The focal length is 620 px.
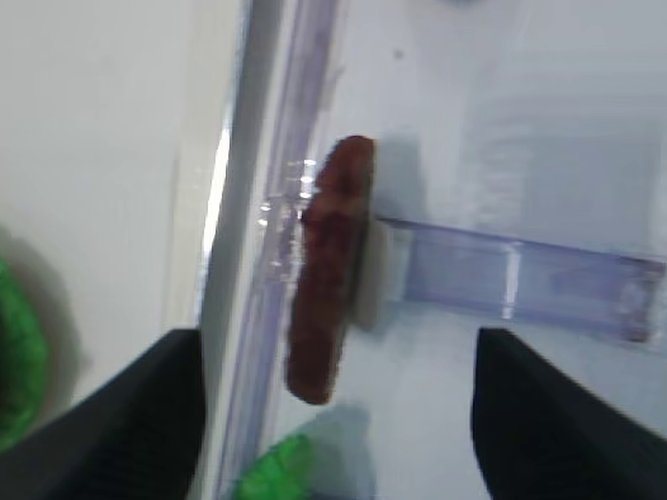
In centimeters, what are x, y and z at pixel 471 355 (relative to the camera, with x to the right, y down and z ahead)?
(5.9, 4.6, 26.7)

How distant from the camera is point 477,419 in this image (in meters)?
0.118

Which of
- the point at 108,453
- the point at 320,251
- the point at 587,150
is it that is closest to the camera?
the point at 108,453

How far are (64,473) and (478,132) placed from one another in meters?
0.218

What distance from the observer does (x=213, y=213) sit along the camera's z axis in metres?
0.259

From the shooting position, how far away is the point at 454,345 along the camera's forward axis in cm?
26.7

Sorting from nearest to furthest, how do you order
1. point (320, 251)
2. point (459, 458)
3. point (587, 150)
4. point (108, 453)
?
point (108, 453) → point (320, 251) → point (587, 150) → point (459, 458)

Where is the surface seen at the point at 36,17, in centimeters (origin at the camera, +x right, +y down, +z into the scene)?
(-12.7, -10.0, 26.7)

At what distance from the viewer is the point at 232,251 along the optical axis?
268 millimetres

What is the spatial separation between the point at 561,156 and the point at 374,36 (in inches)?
3.58

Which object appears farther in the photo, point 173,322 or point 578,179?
point 173,322

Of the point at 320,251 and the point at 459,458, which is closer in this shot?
the point at 320,251

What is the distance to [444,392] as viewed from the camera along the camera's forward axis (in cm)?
27.0

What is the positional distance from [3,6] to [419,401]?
0.247m

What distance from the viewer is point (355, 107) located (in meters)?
0.259

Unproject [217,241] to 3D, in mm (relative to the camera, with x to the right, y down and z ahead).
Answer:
(-49, -4, 264)

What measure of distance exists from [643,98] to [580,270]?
0.073 meters

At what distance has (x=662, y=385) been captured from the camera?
0.260m

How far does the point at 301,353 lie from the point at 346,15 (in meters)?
0.146

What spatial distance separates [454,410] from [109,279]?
16.3 cm

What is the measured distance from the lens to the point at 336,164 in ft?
0.610

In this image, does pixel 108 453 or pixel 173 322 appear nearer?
pixel 108 453

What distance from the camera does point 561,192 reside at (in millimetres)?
254
